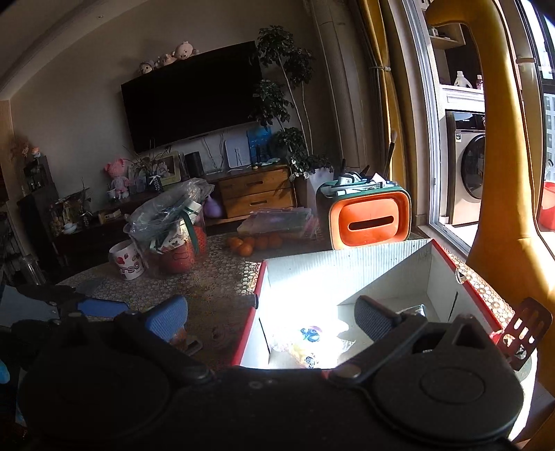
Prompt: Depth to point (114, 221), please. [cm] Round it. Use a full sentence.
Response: Looking through the camera, point (114, 221) is about 192 cm away.

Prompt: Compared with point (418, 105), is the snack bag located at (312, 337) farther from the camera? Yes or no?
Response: no

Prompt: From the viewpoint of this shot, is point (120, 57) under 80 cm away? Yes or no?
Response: no

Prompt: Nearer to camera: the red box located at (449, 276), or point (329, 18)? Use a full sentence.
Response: In the depth comparison of the red box located at (449, 276) and point (329, 18), the closer one is the red box located at (449, 276).

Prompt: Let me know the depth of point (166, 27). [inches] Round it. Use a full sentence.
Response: In this image, the depth of point (166, 27) is roughly 60 in.

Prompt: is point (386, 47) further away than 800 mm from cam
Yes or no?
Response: yes

